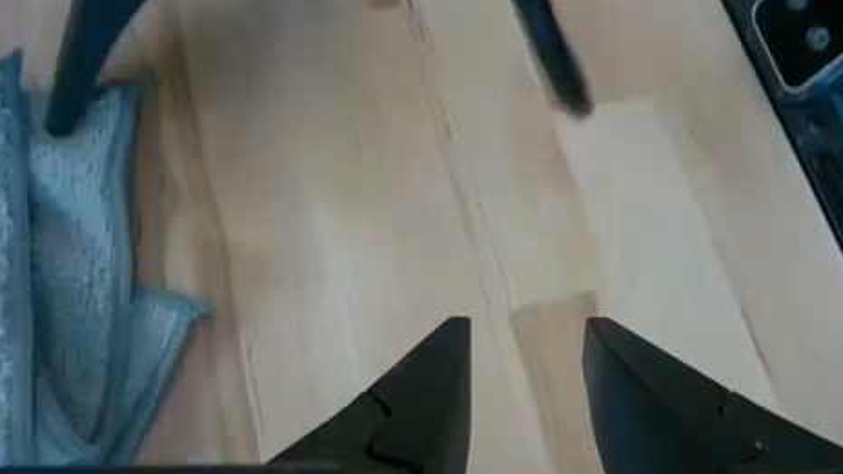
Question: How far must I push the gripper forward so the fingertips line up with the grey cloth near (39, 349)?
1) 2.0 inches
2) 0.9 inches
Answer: 1) 2.0 inches

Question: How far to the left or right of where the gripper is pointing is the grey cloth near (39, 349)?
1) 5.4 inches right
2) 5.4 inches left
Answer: 2) 5.4 inches left

